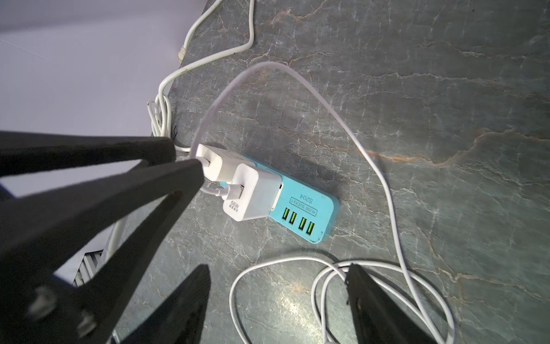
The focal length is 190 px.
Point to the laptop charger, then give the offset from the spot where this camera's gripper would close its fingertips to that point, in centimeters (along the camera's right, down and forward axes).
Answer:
[252, 194], offset (-2.2, -2.8, 8.7)

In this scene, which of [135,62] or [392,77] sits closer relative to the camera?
[392,77]

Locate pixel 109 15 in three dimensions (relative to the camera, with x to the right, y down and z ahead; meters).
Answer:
(-0.280, -0.240, 0.325)

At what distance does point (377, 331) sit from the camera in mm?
71

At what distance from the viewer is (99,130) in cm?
38.9

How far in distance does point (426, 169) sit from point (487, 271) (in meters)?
0.086

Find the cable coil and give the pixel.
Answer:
(327, 268)

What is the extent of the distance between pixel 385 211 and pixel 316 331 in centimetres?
14.2

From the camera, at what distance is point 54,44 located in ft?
0.982

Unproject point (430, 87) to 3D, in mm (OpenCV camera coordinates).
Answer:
(151, -73, 188)

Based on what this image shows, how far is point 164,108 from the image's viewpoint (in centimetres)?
34.7

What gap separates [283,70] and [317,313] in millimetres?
283

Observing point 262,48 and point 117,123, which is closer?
point 262,48

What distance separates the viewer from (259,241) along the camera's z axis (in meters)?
0.255

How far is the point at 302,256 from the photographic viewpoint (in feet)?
0.715

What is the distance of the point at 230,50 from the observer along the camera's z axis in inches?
12.52

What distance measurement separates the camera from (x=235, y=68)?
31.3 centimetres

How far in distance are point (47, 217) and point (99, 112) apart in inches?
17.67

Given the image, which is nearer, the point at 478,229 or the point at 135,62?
the point at 478,229
